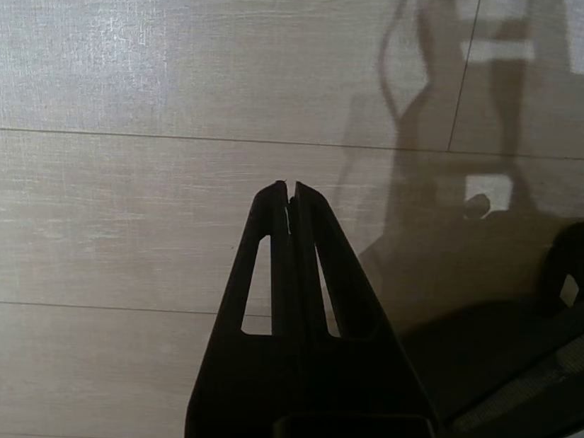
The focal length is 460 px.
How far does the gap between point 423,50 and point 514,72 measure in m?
0.088

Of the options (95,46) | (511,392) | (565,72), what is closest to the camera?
(511,392)

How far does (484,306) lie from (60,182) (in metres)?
0.473

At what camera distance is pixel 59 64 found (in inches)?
15.69

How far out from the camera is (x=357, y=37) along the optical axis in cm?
41.3

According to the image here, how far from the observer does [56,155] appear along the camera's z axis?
0.429 meters

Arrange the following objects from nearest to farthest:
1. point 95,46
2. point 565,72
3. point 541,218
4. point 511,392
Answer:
point 511,392 → point 95,46 → point 565,72 → point 541,218

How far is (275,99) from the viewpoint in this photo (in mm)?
428

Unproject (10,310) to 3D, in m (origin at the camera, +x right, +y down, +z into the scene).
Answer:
(-0.319, 0.105, 0.491)

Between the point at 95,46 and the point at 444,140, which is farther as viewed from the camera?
the point at 444,140

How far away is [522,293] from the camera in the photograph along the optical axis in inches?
20.79

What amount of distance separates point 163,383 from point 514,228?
0.431m

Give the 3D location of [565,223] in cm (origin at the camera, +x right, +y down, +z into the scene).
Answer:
(28.0, 0.5, 50.0)

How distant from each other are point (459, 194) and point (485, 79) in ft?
0.365

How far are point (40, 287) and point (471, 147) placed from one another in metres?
0.474

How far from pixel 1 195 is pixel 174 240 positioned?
0.181m

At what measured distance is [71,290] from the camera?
486 millimetres

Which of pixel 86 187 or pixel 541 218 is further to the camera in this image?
pixel 541 218

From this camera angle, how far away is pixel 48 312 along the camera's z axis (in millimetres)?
495

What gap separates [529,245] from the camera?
50.7 centimetres

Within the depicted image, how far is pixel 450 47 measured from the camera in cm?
42.4

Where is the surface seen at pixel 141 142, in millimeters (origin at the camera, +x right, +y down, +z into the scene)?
(-146, -74, 431)

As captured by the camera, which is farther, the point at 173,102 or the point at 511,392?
the point at 173,102
